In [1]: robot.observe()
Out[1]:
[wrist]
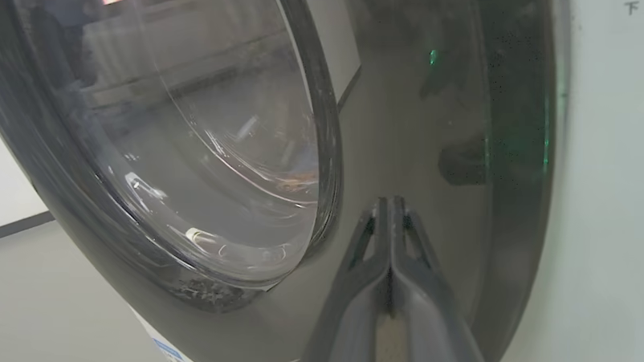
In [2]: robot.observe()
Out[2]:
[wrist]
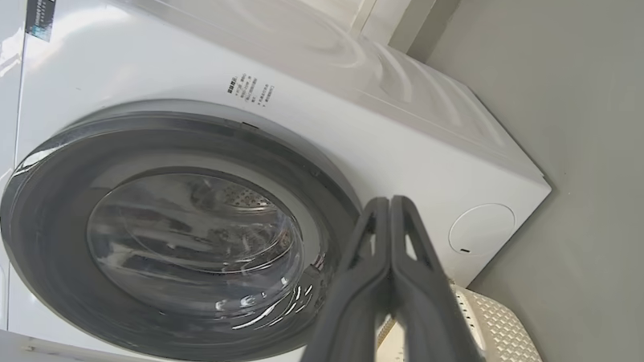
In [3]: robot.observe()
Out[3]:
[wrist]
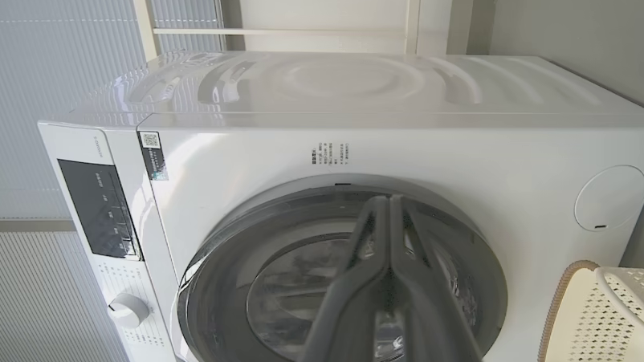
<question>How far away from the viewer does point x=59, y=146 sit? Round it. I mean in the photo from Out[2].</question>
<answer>17 inches</answer>
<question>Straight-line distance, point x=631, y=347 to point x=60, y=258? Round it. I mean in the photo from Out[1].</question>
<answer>52 inches</answer>
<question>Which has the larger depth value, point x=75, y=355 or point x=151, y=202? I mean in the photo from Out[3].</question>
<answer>Point x=75, y=355</answer>
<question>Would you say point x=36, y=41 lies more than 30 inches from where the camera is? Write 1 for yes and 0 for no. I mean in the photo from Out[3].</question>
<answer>1</answer>
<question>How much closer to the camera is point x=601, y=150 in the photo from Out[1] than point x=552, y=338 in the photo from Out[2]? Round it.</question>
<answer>16 inches</answer>
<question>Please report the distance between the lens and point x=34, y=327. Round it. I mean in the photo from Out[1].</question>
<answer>36 inches</answer>
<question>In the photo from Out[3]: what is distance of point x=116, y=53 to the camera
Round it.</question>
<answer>52 inches</answer>
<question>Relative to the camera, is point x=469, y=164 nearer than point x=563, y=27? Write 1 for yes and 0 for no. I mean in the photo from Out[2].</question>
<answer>1</answer>
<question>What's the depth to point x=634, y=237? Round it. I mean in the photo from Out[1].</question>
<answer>4 inches</answer>
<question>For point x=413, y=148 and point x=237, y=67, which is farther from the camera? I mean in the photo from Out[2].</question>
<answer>Point x=413, y=148</answer>
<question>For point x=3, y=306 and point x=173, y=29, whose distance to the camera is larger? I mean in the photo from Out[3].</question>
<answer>Point x=3, y=306</answer>
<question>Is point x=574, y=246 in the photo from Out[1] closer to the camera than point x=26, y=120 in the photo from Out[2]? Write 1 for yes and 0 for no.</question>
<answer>1</answer>
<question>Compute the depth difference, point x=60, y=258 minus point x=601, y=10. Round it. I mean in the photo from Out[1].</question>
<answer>43 inches</answer>
